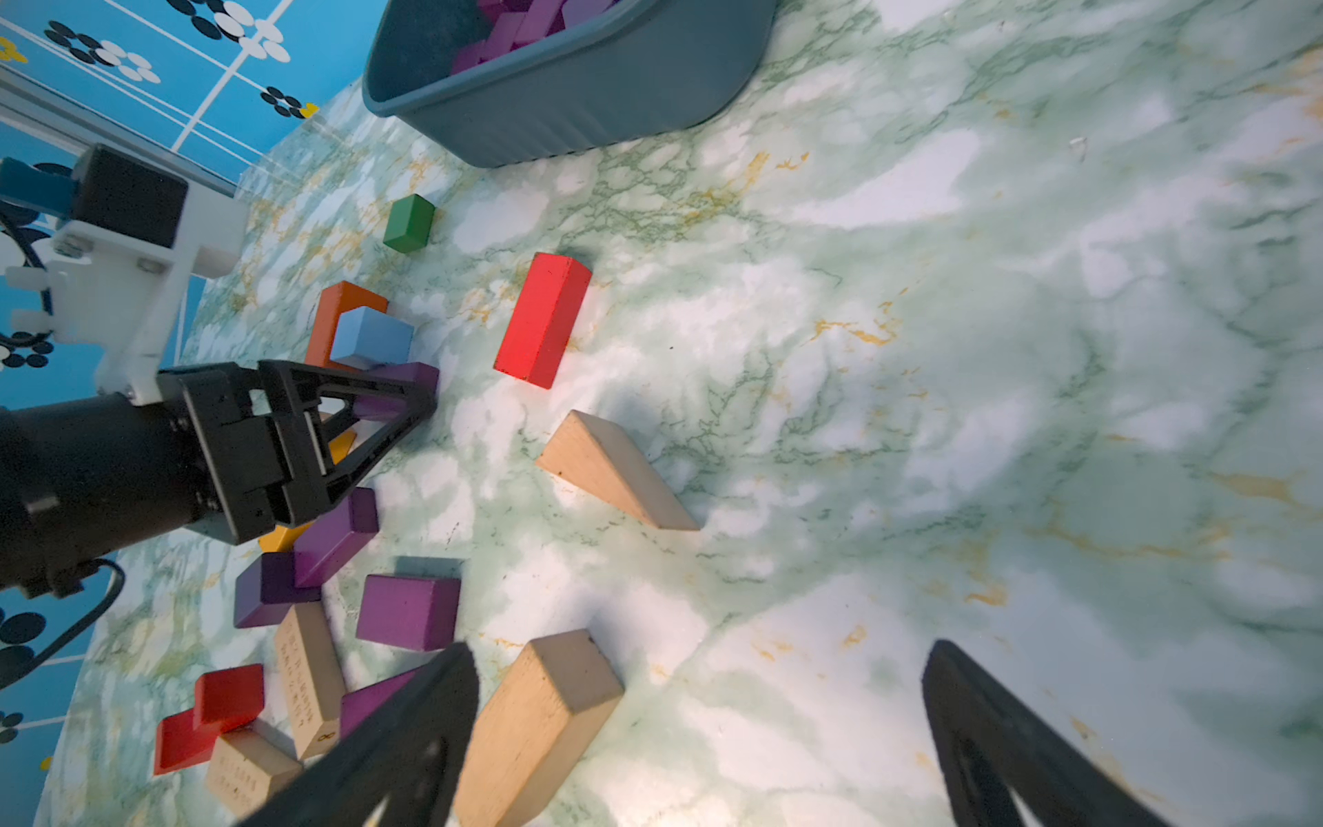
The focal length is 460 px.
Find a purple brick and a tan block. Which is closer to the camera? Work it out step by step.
Purple brick: pixel (342, 529), depth ≈ 25.9 cm
Tan block: pixel (553, 701), depth ≈ 14.8 cm
Comparison: 14.8 < 25.9
Answer: tan block
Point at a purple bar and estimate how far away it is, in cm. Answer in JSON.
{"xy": [374, 409], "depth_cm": 25.7}
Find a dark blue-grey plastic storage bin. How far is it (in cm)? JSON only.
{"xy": [645, 70], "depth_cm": 18.6}
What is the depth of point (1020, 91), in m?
0.157
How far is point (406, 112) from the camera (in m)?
0.238
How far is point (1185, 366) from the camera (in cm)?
12.0
